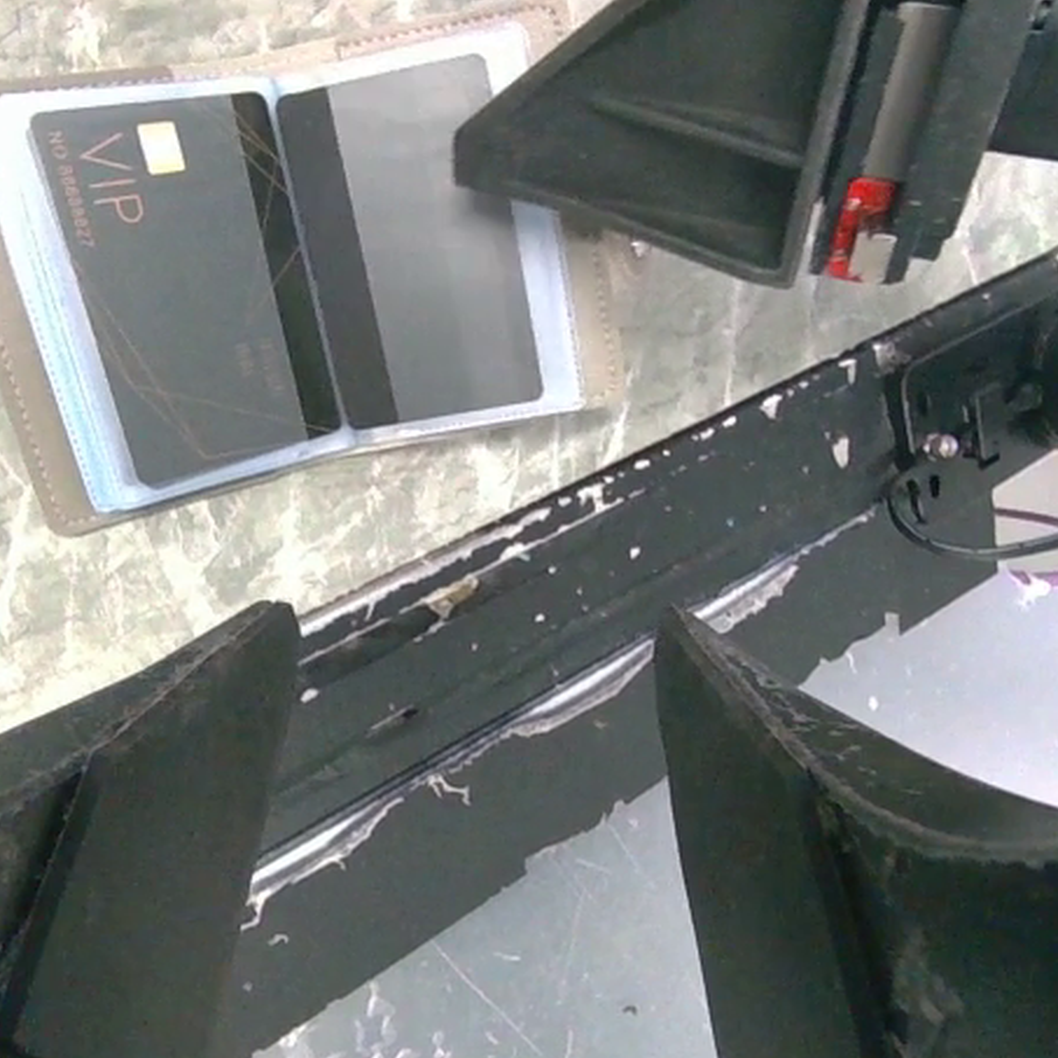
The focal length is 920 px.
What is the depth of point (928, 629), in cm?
39.3
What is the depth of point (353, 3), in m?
0.241
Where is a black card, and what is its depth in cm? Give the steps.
Pixel: (171, 199)
Edge pixels: (145, 104), (250, 455)
Size in the image = √((250 − 145)² + (455 − 104)²) = 366 px
Physical size ≈ 8.5 cm
Depth = focal length × physical size ÷ size in the image = 920 × 8.5 ÷ 366 = 21.4 cm
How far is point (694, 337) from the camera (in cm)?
31.2
